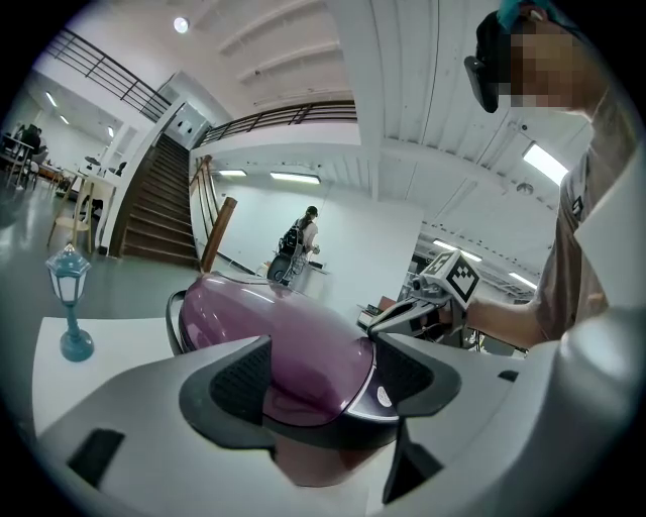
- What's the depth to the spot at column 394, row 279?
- about 99.1 inches
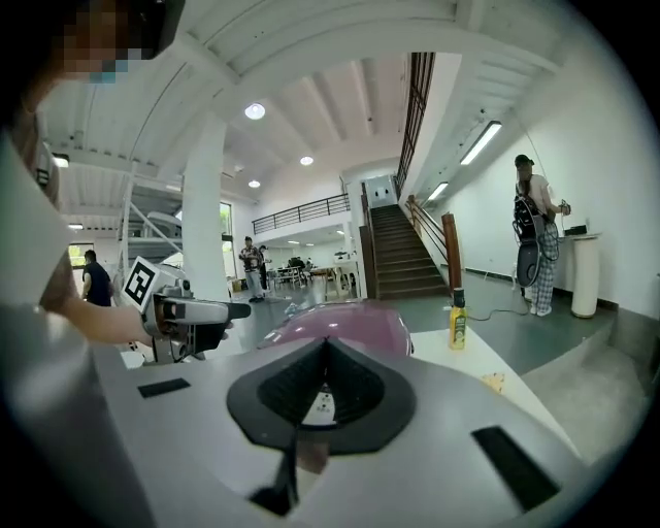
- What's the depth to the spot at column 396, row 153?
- about 226.8 inches
